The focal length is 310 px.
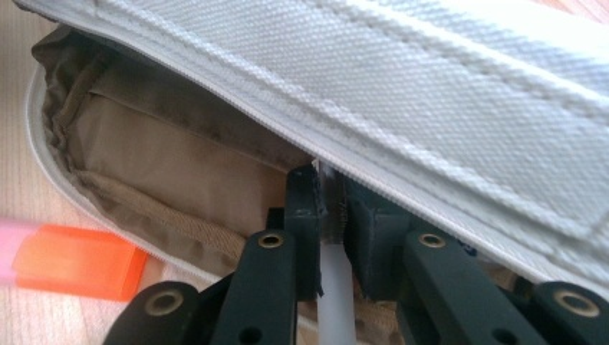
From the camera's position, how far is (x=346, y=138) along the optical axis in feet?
0.204

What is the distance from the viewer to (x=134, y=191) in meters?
0.123

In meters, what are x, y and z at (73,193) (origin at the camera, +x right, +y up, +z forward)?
(-0.088, -0.008, 0.119)

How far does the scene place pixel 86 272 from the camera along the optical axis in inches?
4.38

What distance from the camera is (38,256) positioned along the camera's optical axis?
0.113 metres

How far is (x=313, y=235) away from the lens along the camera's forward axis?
7.0 centimetres

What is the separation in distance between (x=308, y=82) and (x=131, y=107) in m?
0.104

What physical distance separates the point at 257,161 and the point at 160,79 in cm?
6.0

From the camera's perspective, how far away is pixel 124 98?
0.134 meters

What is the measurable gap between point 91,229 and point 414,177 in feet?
0.438

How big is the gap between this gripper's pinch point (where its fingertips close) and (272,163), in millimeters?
30

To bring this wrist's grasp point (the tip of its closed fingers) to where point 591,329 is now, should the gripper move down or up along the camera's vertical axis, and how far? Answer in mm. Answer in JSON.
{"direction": "down", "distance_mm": 16}

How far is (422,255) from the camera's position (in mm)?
61

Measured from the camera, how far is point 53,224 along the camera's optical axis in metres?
0.123

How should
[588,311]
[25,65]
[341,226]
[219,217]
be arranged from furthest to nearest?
1. [25,65]
2. [219,217]
3. [341,226]
4. [588,311]

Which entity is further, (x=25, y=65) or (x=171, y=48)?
(x=25, y=65)

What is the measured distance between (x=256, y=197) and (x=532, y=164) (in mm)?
94

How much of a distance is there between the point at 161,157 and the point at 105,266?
0.046 meters

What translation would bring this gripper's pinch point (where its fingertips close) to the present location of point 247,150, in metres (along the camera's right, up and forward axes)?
(-0.032, 0.016, 0.019)

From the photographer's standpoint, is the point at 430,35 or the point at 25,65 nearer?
the point at 430,35

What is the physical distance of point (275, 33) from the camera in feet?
0.202

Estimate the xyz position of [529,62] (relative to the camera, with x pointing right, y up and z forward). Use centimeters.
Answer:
(3.5, 1.7, 4.8)

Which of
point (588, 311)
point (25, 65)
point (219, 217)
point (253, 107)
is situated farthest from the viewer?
point (25, 65)

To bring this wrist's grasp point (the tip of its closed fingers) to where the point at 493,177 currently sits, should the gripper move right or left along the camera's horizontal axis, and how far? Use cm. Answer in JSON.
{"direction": "right", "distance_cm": 2.4}

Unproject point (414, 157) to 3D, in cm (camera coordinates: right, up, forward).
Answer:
(2.0, 0.3, 5.7)

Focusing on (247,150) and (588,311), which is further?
(247,150)
